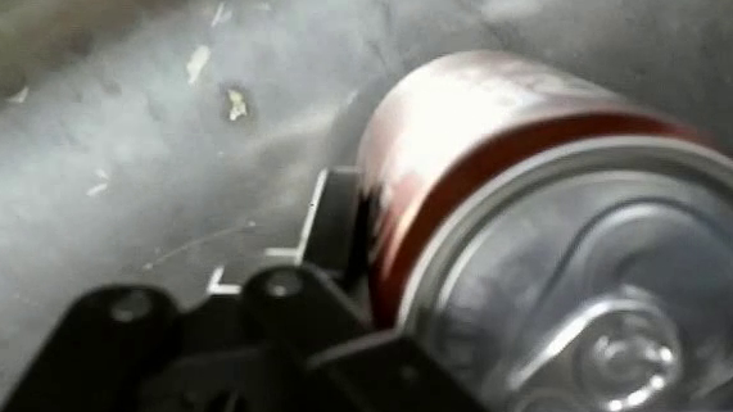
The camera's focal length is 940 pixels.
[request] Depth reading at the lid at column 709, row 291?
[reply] 0.131 meters
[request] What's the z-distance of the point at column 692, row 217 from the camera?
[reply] 0.130 meters
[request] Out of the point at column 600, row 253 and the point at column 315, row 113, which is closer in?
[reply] The point at column 600, row 253
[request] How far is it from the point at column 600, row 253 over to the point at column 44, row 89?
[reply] 0.136 meters
